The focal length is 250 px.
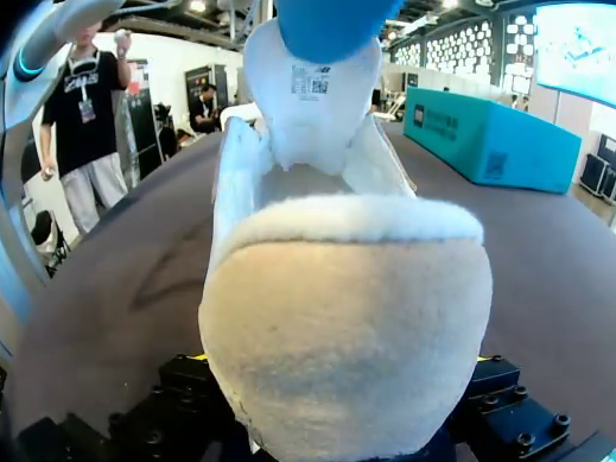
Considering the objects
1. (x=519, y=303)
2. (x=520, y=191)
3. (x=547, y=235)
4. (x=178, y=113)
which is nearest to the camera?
(x=519, y=303)

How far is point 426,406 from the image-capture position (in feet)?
0.147

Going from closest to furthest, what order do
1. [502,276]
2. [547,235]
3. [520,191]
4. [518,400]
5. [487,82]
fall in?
[518,400] → [502,276] → [547,235] → [520,191] → [487,82]

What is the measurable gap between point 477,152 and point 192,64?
17.820 feet

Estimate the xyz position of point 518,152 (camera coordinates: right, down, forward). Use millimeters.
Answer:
(338, -143, 290)

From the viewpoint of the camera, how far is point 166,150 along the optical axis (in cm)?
296.2

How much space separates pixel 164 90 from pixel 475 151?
471.3 centimetres

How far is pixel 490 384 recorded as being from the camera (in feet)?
0.172

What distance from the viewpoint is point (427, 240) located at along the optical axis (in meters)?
0.051

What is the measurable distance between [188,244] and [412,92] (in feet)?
1.954

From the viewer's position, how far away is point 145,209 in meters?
0.334

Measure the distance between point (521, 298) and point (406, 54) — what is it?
7.220 metres

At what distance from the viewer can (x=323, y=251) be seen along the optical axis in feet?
0.168

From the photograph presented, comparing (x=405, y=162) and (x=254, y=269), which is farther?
(x=405, y=162)

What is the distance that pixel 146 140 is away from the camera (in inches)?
94.37

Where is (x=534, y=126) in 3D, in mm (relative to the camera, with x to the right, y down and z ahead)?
(363, -190, 259)

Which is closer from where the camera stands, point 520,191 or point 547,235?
point 547,235

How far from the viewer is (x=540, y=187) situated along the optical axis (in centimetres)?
32.0

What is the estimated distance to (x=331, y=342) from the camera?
4.6 centimetres

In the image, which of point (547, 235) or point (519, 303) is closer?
point (519, 303)

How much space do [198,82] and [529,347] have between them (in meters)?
5.436

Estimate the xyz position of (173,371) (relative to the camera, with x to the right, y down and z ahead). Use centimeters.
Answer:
(-4.6, 4.4, 6.4)

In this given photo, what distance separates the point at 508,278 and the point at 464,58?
7.337 metres
